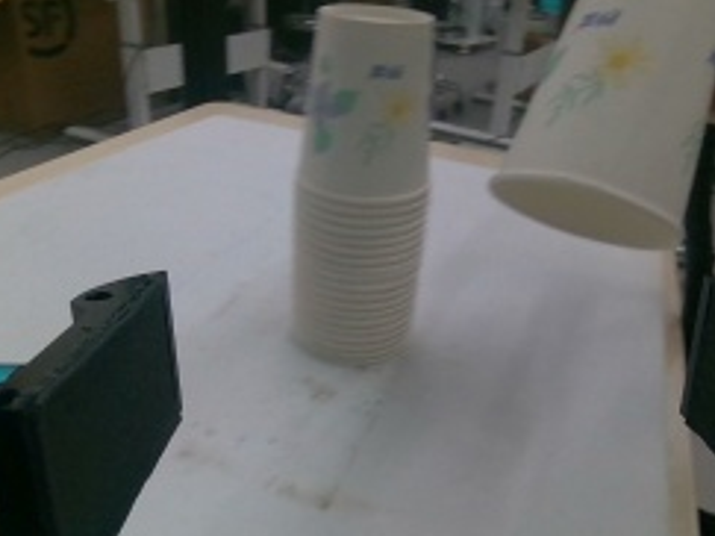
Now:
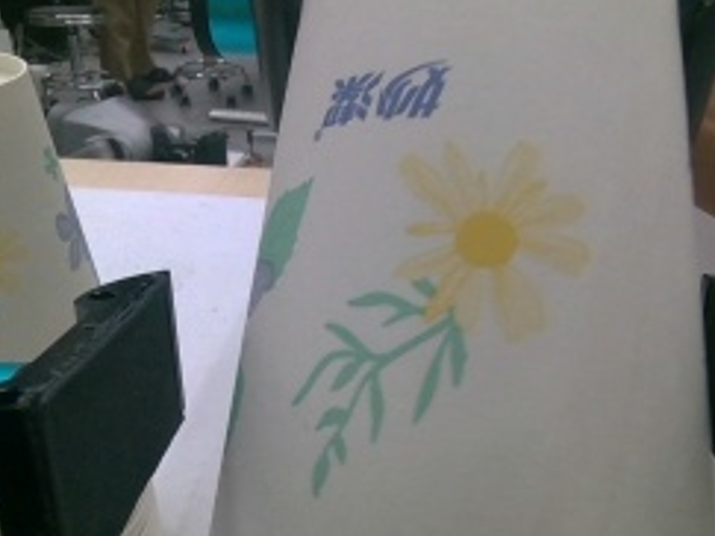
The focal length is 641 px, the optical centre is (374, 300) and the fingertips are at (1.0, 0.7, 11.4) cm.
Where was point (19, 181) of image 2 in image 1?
[421, 72]
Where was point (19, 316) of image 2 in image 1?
[402, 141]
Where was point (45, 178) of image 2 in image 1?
[429, 75]
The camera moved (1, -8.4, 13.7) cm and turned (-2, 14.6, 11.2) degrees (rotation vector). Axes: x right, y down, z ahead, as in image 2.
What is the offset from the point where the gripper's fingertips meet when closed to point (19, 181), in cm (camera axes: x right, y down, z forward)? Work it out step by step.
Same point in image 1: (421, 72)
Lens distortion: small
With the camera's turn undone = (421, 72) rotated by (2, -14.6, -11.2) degrees = (207, 52)
Shift in x = 207 - 19 = 188 px
Pixels from centre = 207 - 374 = -167 px
Depth = (focal length * move right - pixels from centre * move ahead) / shift = (641 * 1 - (-167) * 13.7) / 188 = (641 - (-2287.9)) / 188 = 2928.9 / 188 = 15.6 cm
Right of the camera = (x - centre x) * depth / focal length = (19 - 374) * 15.6 / 641 = -8.6 cm
Down from the camera = (y - centre y) * depth / focal length = (181 - 300) * 15.6 / 641 = -2.9 cm
Offset = (right, down, depth) - fingertips = (-8.6, -2.9, 15.6) - (1.0, 0.7, 11.4) = (-9.6, -3.6, 4.2) cm
Between the fingers? no
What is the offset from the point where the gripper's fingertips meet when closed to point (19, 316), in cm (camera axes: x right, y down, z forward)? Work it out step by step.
Same point in image 1: (402, 141)
Lens distortion: small
With the camera's turn undone = (402, 141) rotated by (2, -14.6, -11.2) degrees = (202, 126)
Shift in y = 126 - 316 = -190 px
Pixels from centre = 126 - 300 = -174 px
Depth = (focal length * move down - pixels from centre * move ahead) / shift = (641 * (-8.4) - (-174) * 13.7) / (-190) = (-5384.4 - (-2383.8)) / (-190) = -3000.6 / (-190) = 15.8 cm
Right of the camera = (x - centre x) * depth / focal length = (19 - 374) * 15.8 / 641 = -8.8 cm
Down from the camera = (y - centre y) * depth / focal length = (316 - 300) * 15.8 / 641 = 0.4 cm
Offset = (right, down, depth) - fingertips = (-8.8, 0.4, 15.8) - (1.0, 0.7, 11.4) = (-9.8, -0.3, 4.4) cm
Between the fingers? no
